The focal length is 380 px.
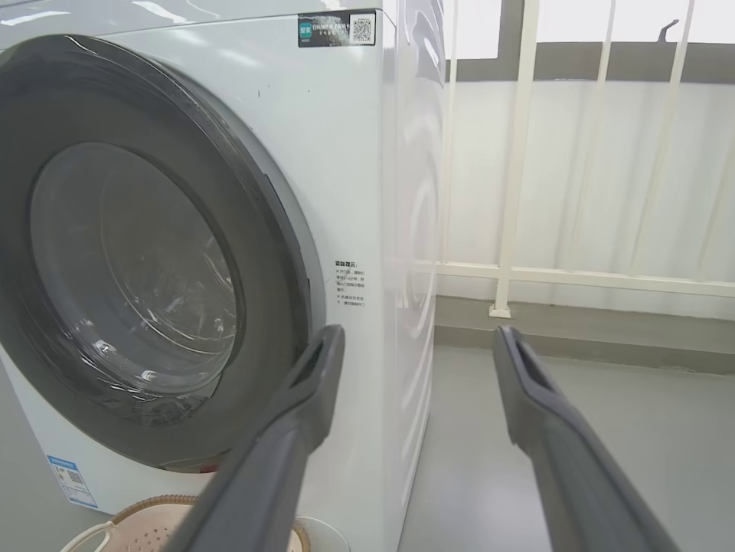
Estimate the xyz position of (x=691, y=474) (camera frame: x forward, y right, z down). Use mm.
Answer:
(683, 659, 406)

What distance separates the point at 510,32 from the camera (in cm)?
98.6

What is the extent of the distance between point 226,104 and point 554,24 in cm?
104.3

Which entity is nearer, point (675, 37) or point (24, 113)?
point (24, 113)

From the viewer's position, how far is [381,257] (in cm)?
35.5

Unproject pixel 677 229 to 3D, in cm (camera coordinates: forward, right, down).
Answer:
(104.9, 95.1, -14.2)

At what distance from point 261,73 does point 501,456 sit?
0.799m

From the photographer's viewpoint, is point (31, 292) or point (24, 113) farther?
point (31, 292)

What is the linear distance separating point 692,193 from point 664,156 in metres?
0.156

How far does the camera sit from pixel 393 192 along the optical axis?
14.19 inches

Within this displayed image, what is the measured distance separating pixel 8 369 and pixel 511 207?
110.7 centimetres

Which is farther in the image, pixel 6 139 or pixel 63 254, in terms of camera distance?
pixel 63 254

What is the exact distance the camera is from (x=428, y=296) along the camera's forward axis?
2.122ft

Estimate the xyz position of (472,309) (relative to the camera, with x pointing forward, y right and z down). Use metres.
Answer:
(1.231, 0.350, 0.113)

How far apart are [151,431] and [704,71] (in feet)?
4.794

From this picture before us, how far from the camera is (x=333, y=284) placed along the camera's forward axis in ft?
1.237

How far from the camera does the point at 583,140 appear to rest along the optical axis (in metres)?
1.042

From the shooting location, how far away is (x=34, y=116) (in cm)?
38.5

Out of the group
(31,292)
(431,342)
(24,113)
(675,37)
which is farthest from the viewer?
(675,37)

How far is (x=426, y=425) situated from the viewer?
2.664 feet

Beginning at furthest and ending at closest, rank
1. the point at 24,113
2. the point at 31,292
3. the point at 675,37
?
the point at 675,37 → the point at 31,292 → the point at 24,113

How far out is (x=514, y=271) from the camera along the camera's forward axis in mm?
1129

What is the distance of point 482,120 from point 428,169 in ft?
2.286
